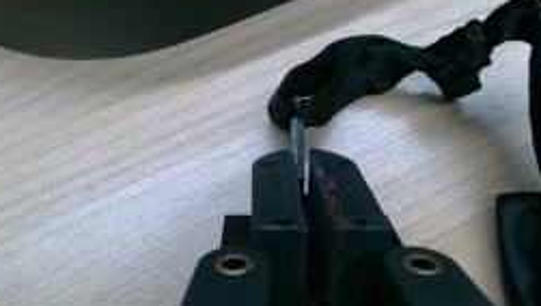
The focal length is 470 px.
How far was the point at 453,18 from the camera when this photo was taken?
5.50 inches

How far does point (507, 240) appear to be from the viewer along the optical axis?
91 mm

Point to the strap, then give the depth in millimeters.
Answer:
(378, 67), 106 millimeters

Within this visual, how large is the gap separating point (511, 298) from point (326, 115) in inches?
2.02

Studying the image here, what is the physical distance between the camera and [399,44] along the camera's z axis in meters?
0.104

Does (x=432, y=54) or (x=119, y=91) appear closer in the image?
(x=432, y=54)

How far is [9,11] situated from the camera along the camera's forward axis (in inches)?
4.75

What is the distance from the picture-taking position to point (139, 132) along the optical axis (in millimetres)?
126

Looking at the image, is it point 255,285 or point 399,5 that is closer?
point 255,285

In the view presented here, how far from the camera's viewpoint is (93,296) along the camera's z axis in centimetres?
10.6

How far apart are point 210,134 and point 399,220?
5.3 centimetres

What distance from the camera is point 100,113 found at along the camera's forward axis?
0.422 ft

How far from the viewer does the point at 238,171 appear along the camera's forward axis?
0.392 ft

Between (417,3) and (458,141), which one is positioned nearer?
(458,141)

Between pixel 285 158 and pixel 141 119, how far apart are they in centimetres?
5.0

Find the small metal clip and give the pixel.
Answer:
(300, 136)

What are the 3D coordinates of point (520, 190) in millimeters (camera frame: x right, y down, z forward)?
(61, 9, 115)

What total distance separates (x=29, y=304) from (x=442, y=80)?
0.373 feet

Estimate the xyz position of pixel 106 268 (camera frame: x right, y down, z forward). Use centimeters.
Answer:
(-3.9, 2.7, 10.9)
